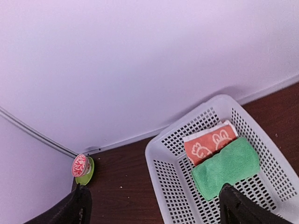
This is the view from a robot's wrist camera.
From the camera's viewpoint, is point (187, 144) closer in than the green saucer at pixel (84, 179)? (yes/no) Yes
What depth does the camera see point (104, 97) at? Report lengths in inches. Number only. 18.6
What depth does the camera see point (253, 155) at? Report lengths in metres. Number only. 0.274
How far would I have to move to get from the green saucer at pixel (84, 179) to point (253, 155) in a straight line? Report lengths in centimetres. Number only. 68.2
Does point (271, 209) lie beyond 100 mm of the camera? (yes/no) Yes
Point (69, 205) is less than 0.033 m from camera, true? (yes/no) No
